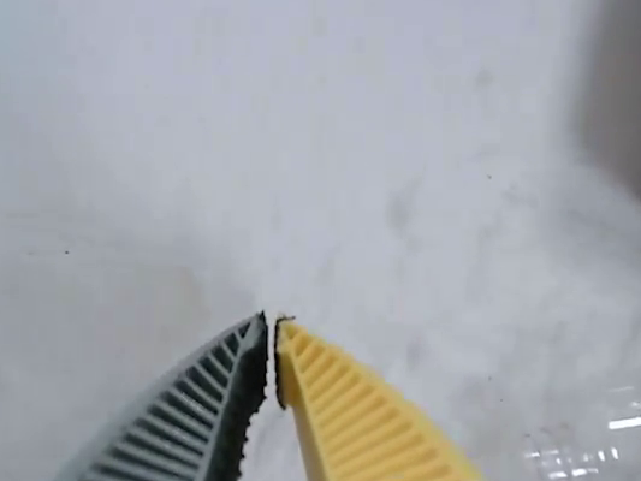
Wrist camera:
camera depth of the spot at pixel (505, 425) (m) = 0.171
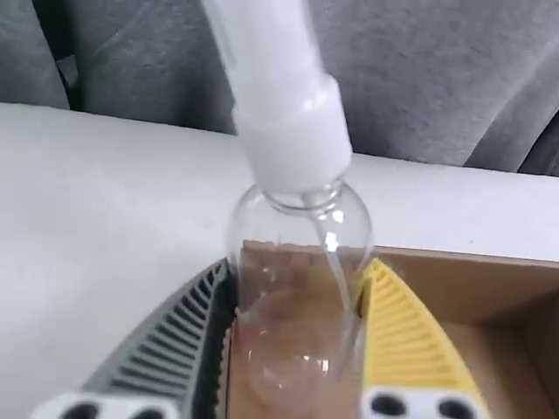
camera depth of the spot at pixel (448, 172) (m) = 0.296
